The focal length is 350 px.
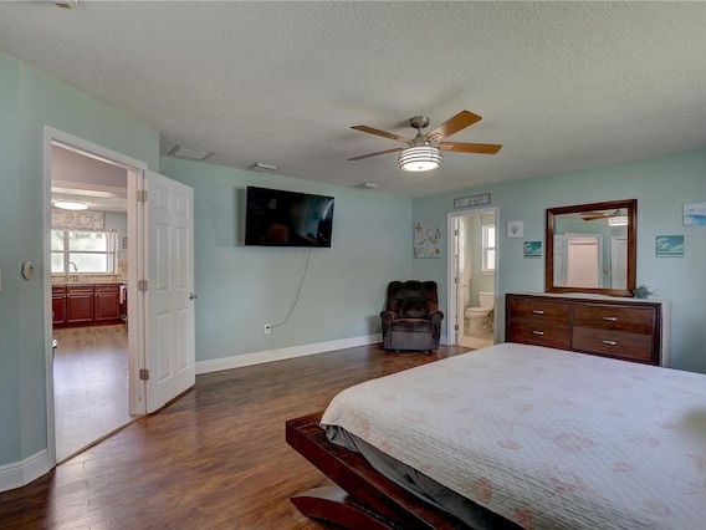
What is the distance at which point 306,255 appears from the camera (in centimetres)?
485

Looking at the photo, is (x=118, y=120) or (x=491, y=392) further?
(x=118, y=120)

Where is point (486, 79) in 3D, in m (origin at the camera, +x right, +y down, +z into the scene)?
(0.80, -1.11, 2.09)

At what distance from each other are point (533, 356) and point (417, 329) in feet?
8.38

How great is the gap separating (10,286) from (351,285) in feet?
12.5

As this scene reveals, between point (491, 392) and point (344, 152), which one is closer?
point (491, 392)

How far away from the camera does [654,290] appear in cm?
350

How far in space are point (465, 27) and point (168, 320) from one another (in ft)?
10.2

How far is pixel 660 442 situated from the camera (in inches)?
46.1

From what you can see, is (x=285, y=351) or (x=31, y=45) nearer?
(x=31, y=45)

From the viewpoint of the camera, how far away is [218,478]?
2.07 meters

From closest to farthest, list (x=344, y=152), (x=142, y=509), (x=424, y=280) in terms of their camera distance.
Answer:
(x=142, y=509) < (x=344, y=152) < (x=424, y=280)

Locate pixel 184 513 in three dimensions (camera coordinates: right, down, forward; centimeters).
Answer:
(-83, 123, 178)

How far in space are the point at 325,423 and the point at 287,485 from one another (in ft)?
1.96

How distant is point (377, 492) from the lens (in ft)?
4.44

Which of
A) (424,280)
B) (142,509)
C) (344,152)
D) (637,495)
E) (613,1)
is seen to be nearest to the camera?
(637,495)

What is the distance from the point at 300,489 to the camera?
1959 millimetres

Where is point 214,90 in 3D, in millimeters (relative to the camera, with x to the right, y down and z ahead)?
(-885, -1120, 2298)

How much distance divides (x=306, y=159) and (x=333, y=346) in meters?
2.64

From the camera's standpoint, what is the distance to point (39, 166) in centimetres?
213

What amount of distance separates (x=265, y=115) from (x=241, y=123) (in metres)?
0.29

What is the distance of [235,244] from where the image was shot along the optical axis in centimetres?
428

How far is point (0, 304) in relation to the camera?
196 centimetres
